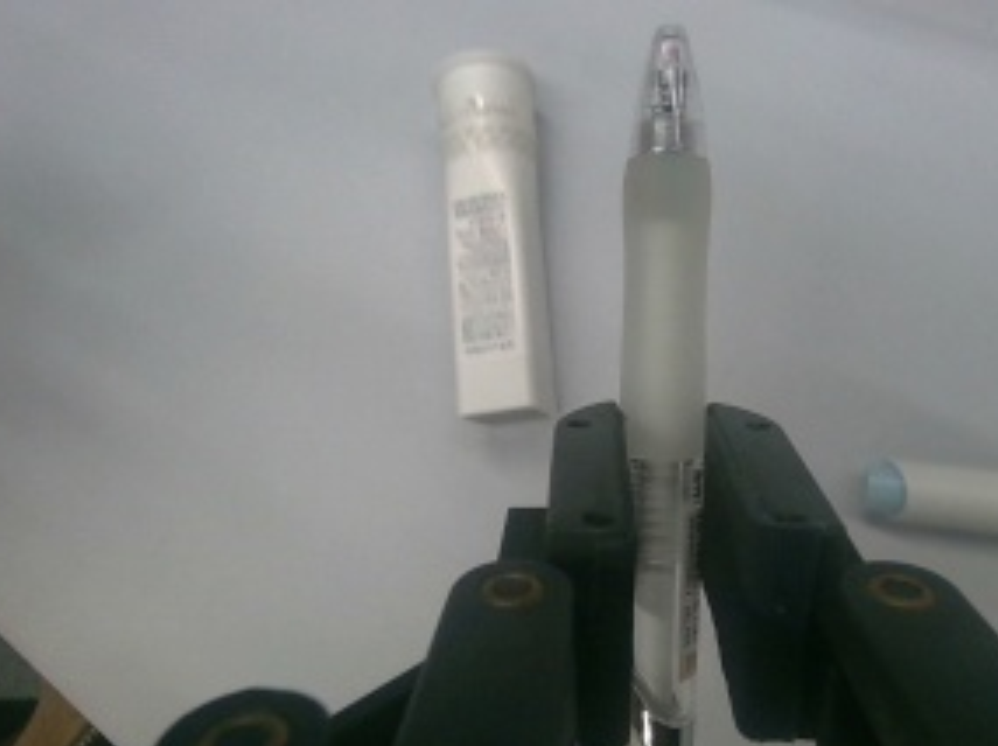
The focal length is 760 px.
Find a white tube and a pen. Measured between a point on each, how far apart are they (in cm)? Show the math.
White tube: at (488, 239), depth ≈ 18.0 cm
Pen: at (663, 264), depth ≈ 8.0 cm
Offset in the image plane ≈ 4.0 cm
Depth offset = 18.0 - 8.0 = 10.0 cm
Distance = √(offset in the image plane² + depth offset²) = √(4.0² + 10.0²) = 10.8 cm
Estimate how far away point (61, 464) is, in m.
0.226
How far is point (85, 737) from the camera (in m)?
0.243
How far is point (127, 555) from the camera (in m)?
0.215
